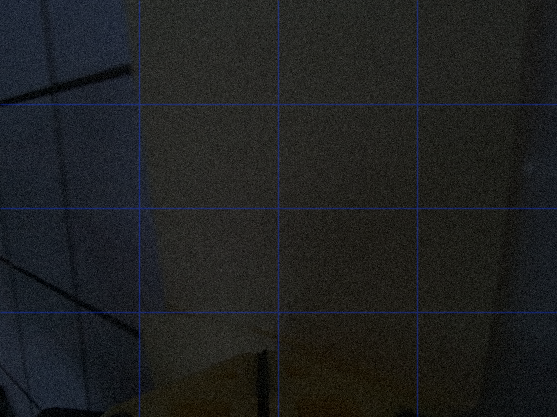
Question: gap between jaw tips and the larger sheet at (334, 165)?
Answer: I'd put it at 5.1 centimeters.

